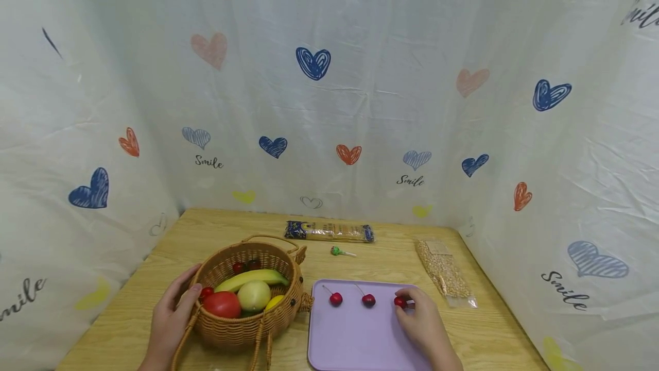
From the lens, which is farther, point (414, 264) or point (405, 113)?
point (414, 264)

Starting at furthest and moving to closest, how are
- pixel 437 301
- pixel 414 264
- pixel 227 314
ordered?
1. pixel 414 264
2. pixel 437 301
3. pixel 227 314

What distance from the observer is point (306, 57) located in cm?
51.6

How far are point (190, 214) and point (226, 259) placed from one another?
31.7 cm

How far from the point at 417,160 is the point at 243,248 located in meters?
0.540

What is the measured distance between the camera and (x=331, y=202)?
2.706 feet

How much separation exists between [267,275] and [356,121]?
48.2 cm

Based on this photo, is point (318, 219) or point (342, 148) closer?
point (342, 148)

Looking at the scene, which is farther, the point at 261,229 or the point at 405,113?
the point at 261,229

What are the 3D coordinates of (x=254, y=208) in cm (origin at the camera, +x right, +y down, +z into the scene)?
(-28.1, 9.3, 86.3)

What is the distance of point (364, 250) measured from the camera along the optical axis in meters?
0.776

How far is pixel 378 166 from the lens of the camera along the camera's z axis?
2.335ft

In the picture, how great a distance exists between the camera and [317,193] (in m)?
0.794

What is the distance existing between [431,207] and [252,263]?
24.30 inches

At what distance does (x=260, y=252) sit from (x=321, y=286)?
0.188m

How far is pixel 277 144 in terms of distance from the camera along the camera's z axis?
0.657 metres

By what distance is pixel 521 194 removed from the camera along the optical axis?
605mm

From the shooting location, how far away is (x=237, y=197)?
2.672 ft

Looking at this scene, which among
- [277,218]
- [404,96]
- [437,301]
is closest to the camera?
[404,96]

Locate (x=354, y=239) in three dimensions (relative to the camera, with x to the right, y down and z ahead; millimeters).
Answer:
(76, 199, 795)

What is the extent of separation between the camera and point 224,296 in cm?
51.1

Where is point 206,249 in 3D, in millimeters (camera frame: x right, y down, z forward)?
(-368, 208, 699)

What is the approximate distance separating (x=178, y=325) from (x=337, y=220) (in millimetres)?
558
